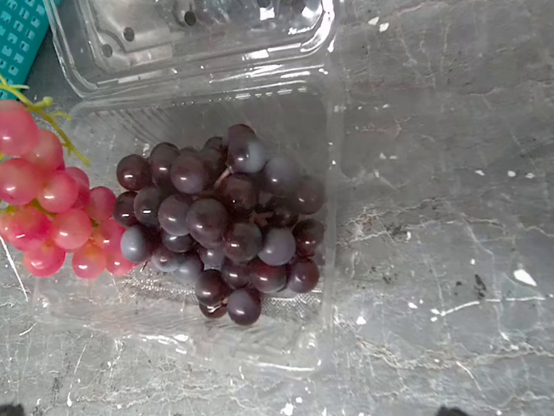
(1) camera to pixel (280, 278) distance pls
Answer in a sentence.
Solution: In camera coordinates, pixel (280, 278) has a depth of 20.4 centimetres.
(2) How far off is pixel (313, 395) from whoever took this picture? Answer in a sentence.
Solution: The range from the camera to pixel (313, 395) is 23.2 centimetres.
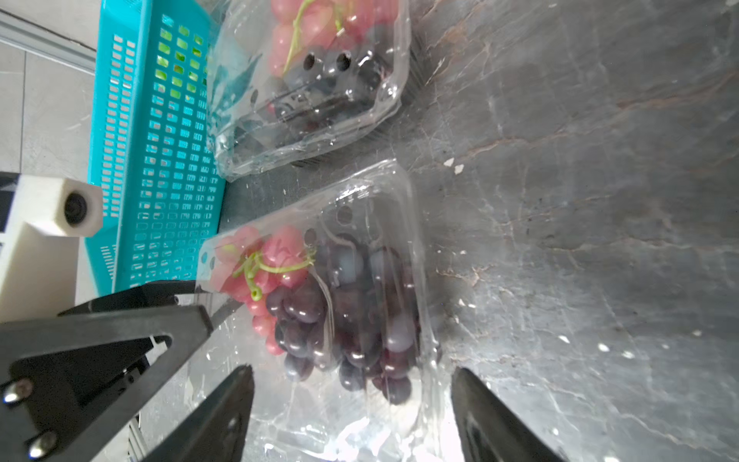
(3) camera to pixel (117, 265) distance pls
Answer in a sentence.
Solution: In camera coordinates, pixel (117, 265) has a depth of 25.0 centimetres.
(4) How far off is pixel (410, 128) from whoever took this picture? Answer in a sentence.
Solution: The range from the camera to pixel (410, 128) is 17.6 centimetres.
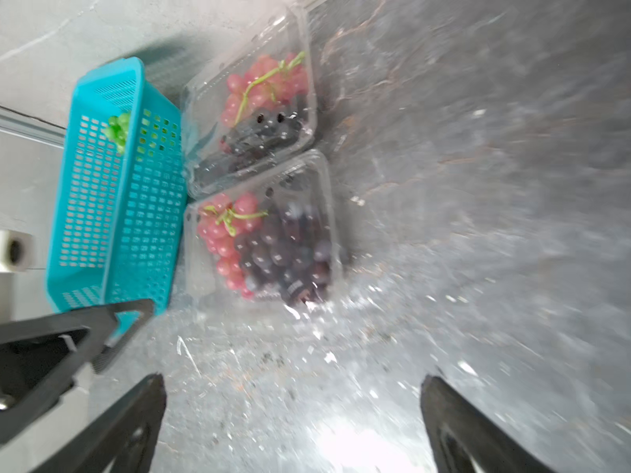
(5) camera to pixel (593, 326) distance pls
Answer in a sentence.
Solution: In camera coordinates, pixel (593, 326) has a depth of 17.4 centimetres.
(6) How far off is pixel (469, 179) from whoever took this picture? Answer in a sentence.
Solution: The range from the camera to pixel (469, 179) is 21.3 centimetres.
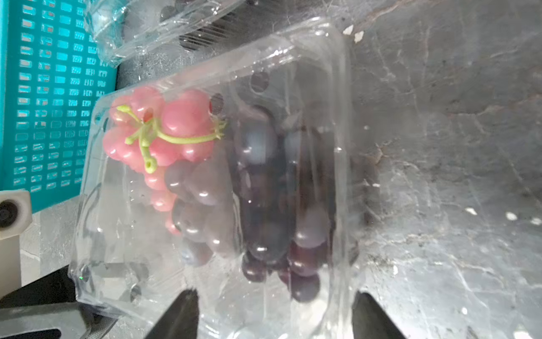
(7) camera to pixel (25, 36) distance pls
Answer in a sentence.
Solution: In camera coordinates, pixel (25, 36) has a depth of 23.7 centimetres.
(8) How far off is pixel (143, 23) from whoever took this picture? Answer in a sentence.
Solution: The range from the camera to pixel (143, 23) is 15.8 centimetres.
